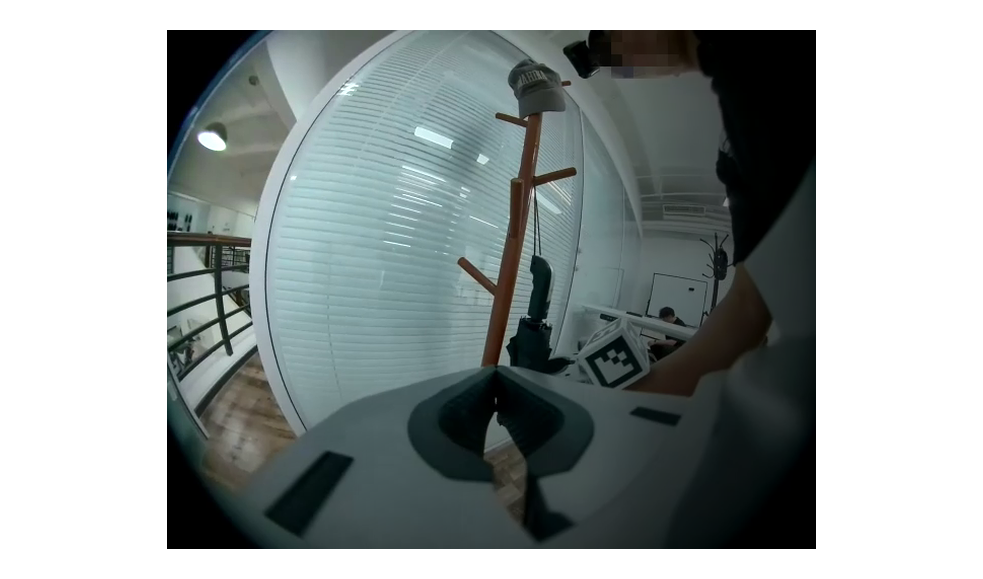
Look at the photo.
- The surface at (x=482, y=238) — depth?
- approx. 16.6 inches
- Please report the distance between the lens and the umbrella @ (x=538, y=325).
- approx. 10.1 inches
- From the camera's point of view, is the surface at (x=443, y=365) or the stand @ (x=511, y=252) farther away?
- the surface at (x=443, y=365)
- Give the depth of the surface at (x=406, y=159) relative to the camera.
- approx. 10.5 inches
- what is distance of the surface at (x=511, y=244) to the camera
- approx. 9.8 inches
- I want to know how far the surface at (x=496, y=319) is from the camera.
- approx. 10.3 inches
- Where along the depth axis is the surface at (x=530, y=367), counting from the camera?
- approx. 10.1 inches
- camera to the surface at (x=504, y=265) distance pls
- approx. 10.0 inches
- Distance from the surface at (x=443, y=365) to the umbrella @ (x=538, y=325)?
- approx. 12.5 inches
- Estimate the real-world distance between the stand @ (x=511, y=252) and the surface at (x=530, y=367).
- approx. 8.2 inches
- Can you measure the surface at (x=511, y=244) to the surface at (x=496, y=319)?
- approx. 5.2 inches
